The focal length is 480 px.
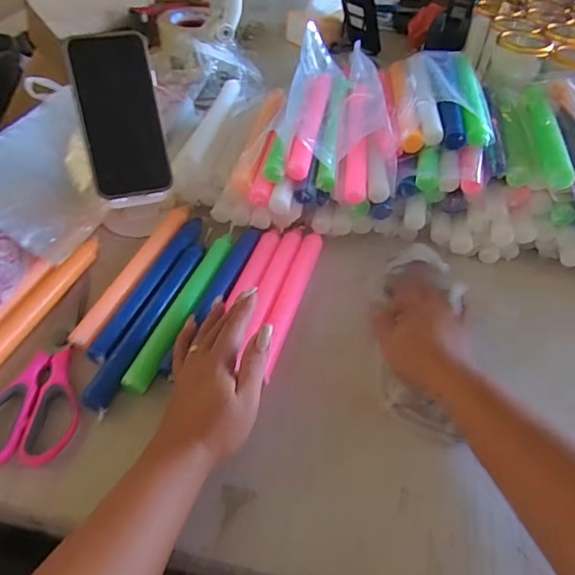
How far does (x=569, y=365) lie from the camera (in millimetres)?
447

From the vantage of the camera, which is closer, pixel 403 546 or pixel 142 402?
pixel 403 546

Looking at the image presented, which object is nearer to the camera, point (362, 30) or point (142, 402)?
point (142, 402)

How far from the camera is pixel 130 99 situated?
0.502 meters

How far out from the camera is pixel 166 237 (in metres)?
0.539

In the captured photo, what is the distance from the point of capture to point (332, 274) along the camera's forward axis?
1.637ft

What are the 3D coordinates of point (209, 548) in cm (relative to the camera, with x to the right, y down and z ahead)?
(-5.8, 19.2, 35.1)

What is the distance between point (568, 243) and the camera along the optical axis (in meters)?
0.508

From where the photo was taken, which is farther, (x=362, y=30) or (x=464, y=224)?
(x=362, y=30)

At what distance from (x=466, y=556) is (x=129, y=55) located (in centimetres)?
54.6

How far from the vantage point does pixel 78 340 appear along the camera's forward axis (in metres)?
0.440

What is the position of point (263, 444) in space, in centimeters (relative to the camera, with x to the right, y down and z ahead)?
(-2.0, 13.0, 39.4)

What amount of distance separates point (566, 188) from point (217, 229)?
14.95 inches

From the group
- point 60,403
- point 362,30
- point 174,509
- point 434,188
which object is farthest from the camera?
point 362,30

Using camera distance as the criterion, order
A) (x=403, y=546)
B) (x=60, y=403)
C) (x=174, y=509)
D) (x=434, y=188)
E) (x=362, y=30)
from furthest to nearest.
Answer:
(x=362, y=30) → (x=434, y=188) → (x=60, y=403) → (x=403, y=546) → (x=174, y=509)

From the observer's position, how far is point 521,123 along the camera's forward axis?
0.566m

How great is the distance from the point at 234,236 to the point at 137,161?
0.132m

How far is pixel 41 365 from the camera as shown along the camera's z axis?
428 millimetres

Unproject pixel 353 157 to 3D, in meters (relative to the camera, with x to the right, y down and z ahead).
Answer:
(0.074, -0.145, 0.532)

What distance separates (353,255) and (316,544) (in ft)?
0.948

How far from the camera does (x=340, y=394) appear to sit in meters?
0.426

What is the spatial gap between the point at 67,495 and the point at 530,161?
0.534 m

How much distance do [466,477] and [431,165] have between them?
322 millimetres
